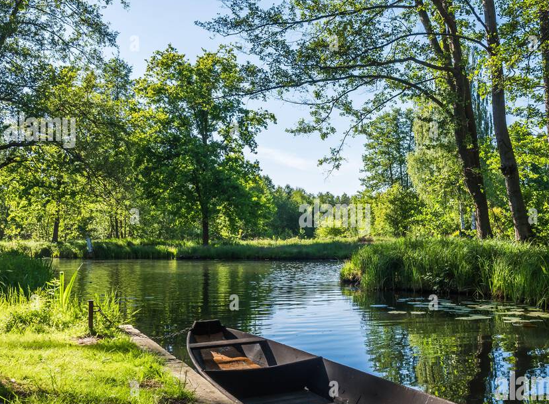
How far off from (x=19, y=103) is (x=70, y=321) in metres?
12.3

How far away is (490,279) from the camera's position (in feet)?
50.8

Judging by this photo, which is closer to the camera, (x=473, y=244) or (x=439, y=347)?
(x=439, y=347)

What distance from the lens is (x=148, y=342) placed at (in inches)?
342

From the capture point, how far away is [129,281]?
80.6 feet

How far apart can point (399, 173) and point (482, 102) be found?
19634mm

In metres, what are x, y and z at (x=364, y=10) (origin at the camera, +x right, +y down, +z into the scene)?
(2.86, -5.96, 17.45)

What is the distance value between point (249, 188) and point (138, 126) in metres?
34.2

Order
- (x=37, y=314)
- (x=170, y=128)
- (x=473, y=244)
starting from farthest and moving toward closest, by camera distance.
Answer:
1. (x=170, y=128)
2. (x=473, y=244)
3. (x=37, y=314)

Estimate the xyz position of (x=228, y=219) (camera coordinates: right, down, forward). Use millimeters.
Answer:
(-3617, 1470, 44864)

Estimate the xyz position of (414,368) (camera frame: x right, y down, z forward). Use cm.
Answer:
(223, 265, 837)

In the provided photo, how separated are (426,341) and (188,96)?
35.1 meters

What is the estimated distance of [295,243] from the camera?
4501 cm

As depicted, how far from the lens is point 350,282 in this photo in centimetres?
2292

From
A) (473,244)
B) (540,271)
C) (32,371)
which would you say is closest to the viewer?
(32,371)

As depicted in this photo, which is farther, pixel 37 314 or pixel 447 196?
pixel 447 196

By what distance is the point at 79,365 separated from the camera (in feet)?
21.4

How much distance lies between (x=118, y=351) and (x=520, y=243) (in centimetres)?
1265

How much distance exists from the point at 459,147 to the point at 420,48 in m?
3.71

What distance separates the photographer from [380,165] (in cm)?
5636

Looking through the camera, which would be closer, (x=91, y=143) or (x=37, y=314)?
(x=37, y=314)

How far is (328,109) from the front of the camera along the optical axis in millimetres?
18719

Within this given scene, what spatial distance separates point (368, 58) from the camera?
17.7 m
